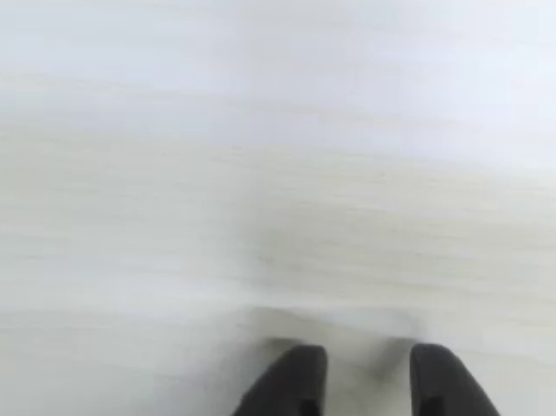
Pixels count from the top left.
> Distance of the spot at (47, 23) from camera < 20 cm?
yes
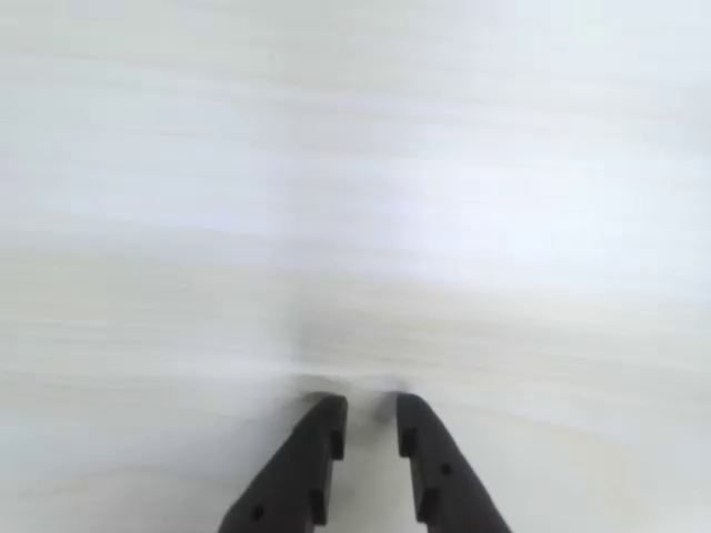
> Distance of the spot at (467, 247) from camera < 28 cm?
yes
